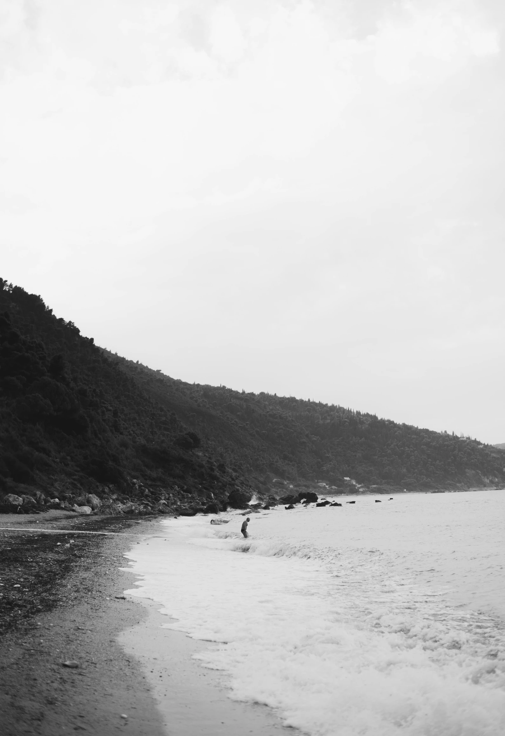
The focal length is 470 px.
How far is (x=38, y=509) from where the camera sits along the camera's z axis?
28.9m

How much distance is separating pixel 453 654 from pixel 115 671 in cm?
427

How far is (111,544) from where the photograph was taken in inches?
699

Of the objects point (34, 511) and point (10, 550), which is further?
point (34, 511)

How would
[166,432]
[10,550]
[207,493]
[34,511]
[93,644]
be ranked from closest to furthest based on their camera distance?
[93,644] → [10,550] → [34,511] → [207,493] → [166,432]

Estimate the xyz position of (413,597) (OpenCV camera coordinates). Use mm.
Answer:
(3129, 4458, 9188)

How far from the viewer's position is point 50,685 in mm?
4781

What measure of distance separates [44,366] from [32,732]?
169 ft

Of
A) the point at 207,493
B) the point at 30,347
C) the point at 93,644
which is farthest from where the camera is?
the point at 207,493

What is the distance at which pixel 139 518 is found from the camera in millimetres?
33125

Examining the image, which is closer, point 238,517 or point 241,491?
point 238,517

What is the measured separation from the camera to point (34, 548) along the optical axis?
1452 cm

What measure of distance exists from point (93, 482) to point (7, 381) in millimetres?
13196

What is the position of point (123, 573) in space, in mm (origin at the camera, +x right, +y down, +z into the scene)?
(-3287, 5249, 12055)

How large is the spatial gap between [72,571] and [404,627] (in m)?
8.08

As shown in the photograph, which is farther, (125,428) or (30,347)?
(125,428)

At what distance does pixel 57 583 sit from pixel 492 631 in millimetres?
8262

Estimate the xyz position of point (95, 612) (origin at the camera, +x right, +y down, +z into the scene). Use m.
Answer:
(-2.65, 4.14, 8.00)

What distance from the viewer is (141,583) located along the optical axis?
10992mm

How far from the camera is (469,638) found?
6.66 m

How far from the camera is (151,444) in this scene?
64562mm

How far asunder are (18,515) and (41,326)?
5216 cm

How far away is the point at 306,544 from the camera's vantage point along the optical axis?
18.2 m
